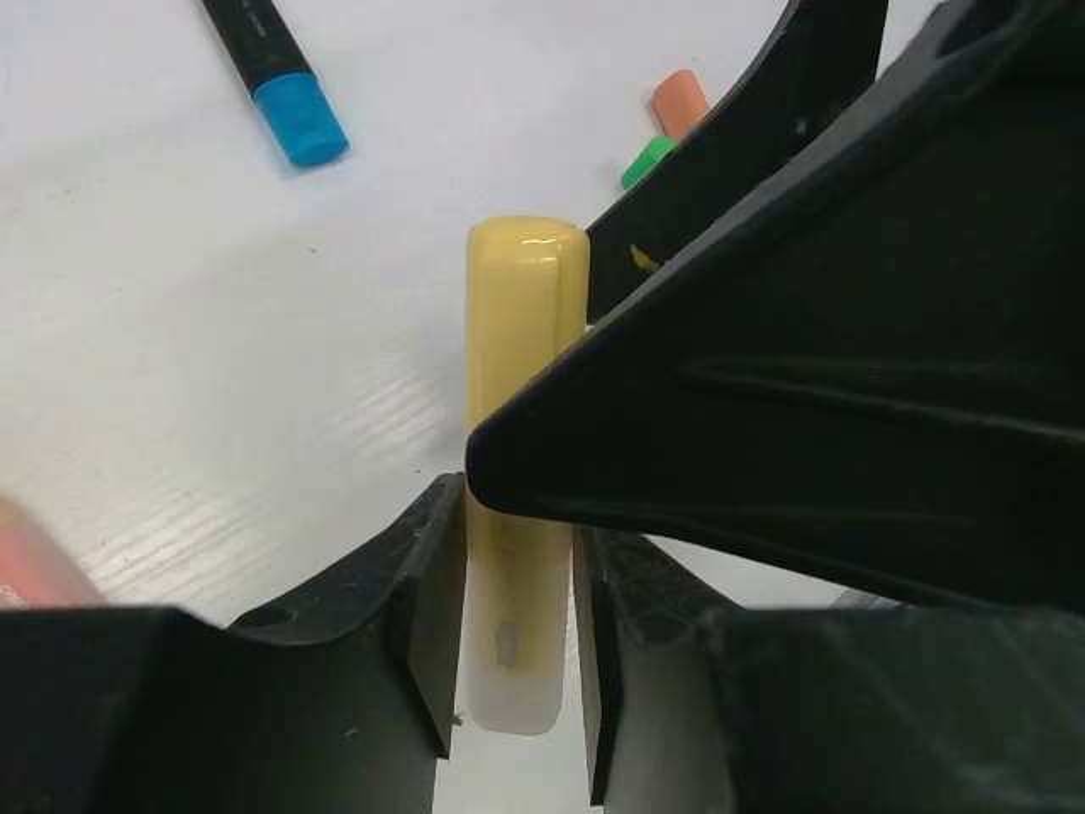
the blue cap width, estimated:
2.4 centimeters.
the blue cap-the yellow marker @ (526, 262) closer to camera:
The yellow marker.
